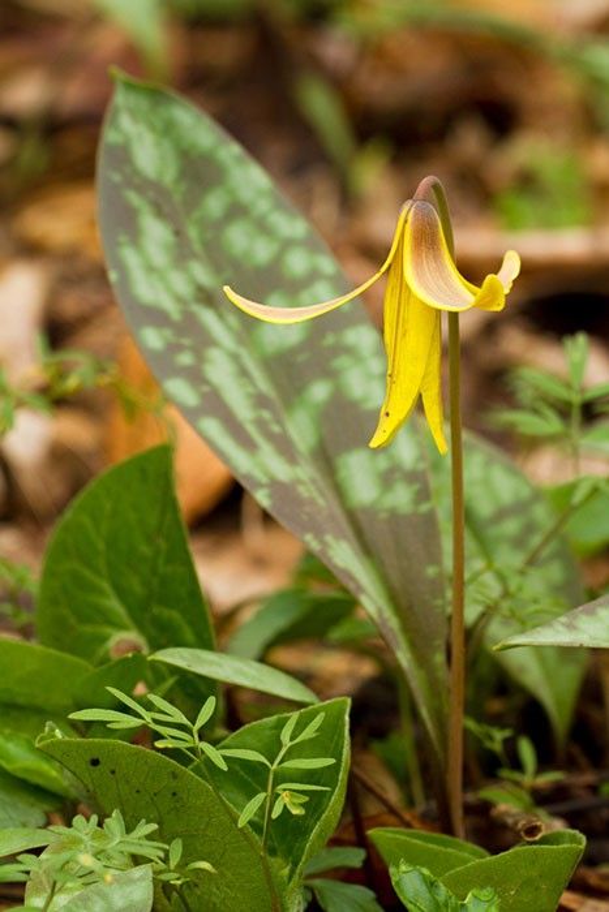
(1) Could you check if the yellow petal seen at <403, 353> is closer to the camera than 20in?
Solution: yes
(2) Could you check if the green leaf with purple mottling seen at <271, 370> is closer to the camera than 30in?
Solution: yes
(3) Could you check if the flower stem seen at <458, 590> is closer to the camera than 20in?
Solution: yes
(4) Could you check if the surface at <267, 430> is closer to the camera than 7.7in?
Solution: no
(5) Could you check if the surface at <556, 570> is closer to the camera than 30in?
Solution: yes
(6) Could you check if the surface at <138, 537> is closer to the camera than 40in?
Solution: yes
